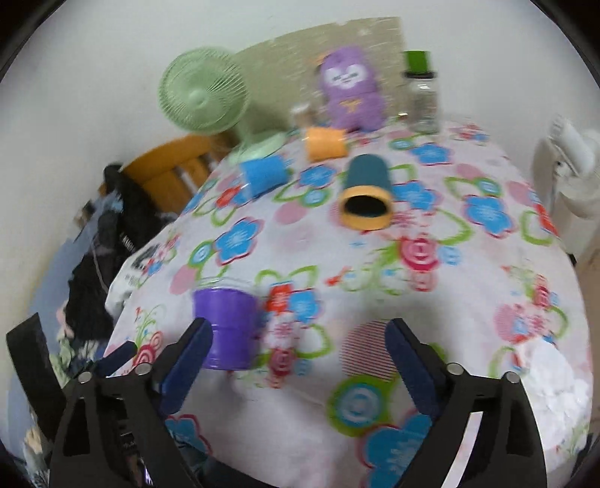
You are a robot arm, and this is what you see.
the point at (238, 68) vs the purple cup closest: the purple cup
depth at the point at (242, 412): 18 centimeters
